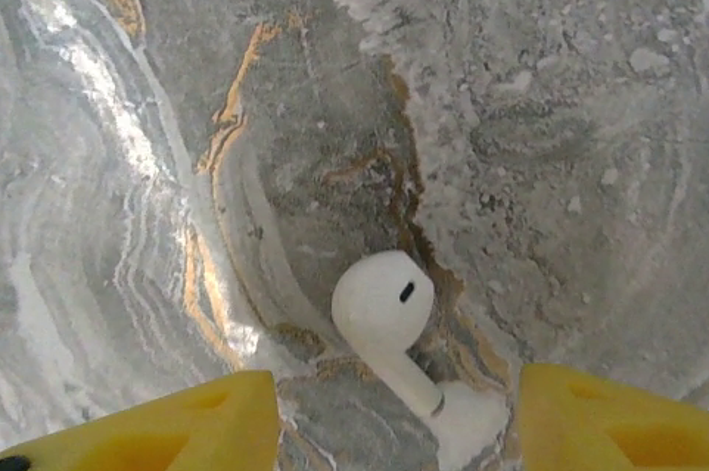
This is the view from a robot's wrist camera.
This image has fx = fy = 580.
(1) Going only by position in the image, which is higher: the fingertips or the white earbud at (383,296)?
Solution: the white earbud at (383,296)
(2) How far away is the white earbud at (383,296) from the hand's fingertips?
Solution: ~0.017 metres
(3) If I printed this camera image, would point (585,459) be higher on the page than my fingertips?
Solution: no
